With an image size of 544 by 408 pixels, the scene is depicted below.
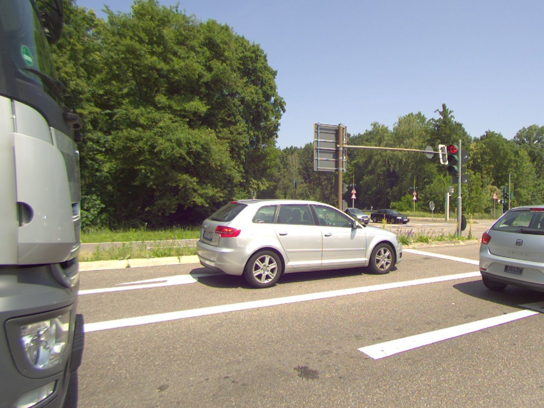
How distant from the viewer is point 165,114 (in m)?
21.4

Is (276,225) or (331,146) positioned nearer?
(276,225)

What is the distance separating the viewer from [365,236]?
6966 millimetres

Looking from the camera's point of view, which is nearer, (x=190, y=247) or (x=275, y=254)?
(x=275, y=254)

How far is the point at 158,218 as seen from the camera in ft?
87.3

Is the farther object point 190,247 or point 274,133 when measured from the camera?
point 274,133

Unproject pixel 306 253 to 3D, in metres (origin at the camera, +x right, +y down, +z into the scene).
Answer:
(0.61, 0.84, 6.45)

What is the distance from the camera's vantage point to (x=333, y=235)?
6.61 meters

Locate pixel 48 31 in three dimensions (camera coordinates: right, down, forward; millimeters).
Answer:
(-1011, -754, 1770)

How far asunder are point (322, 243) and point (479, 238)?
259cm

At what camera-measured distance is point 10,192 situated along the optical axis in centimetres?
168

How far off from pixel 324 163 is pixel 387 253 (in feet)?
53.8

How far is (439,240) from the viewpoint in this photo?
1183 centimetres

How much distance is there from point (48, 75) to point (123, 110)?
26089 mm

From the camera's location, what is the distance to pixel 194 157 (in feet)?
76.5

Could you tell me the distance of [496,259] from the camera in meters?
5.17

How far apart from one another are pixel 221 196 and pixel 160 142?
30.9 feet

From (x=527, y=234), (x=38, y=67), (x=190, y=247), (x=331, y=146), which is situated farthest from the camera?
(x=331, y=146)

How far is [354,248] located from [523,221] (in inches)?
112

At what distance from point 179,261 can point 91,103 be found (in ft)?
65.8

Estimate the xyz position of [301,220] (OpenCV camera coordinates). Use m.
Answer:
(0.57, 0.30, 6.86)

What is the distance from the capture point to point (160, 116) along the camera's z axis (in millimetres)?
21549

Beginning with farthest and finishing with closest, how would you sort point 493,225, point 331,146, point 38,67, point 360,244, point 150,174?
1. point 331,146
2. point 150,174
3. point 360,244
4. point 493,225
5. point 38,67
